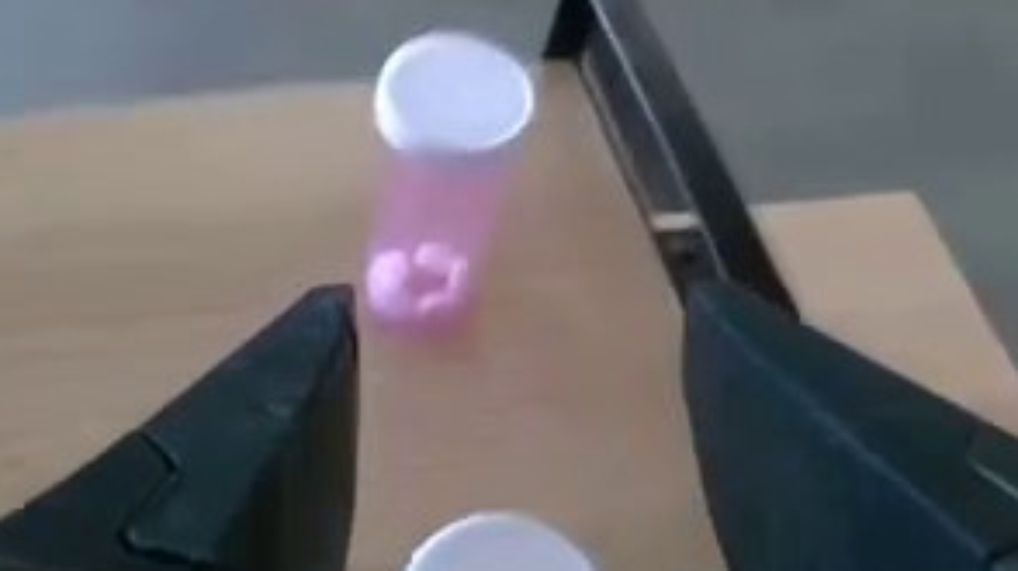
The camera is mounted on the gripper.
To pick up the pink pill bottle at pixel <455, 88>, how wide is it across? Tell me briefly.

Somewhere near 2.2 cm.

Give me the range from the camera to the pink pill bottle at pixel <455, 88>. Tell me briefly.

About 19.0 cm from the camera.

